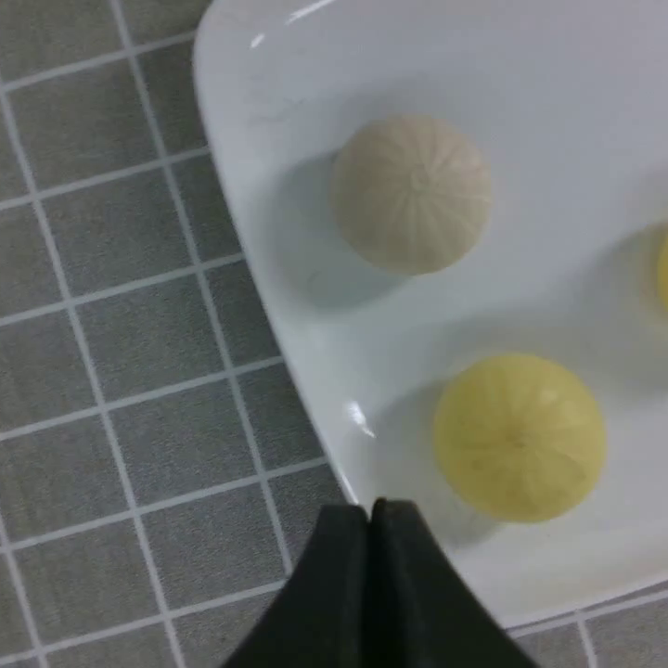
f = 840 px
Operator: Tell me how wide the off-white bun @ (412, 182) is.
Robot: 0.052 m
Operator: In terms of depth, which comes first from the camera: the off-white bun @ (412, 182) or the plate @ (643, 105)?
Robot: The off-white bun
